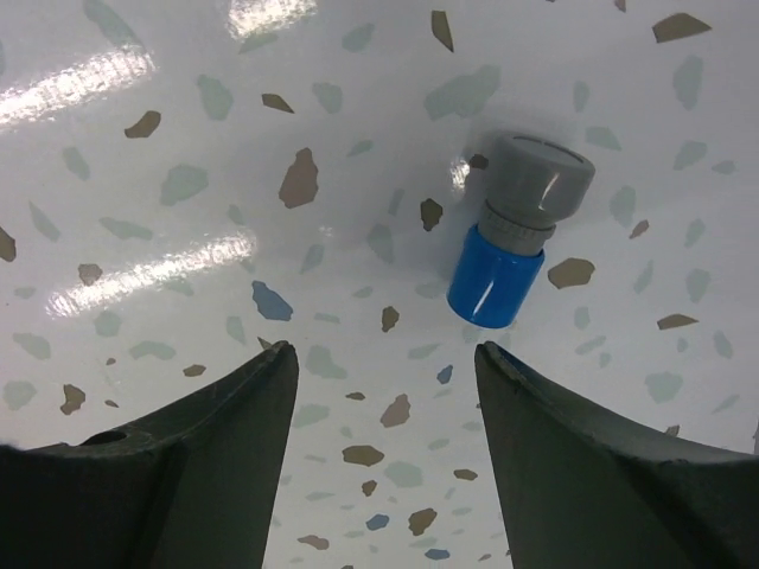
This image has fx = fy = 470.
Checking: how far is the grey cap from my camera right now in cm? Tell me briefly.
14.7cm or so.
The grey cap left of the gripper? (yes/no)
No.
distance gripper fingertips→the stubby blue cylinder seen at (491, 283) in cm? Tell me briefly.
The fingertips are 4.6cm from the stubby blue cylinder seen at (491, 283).
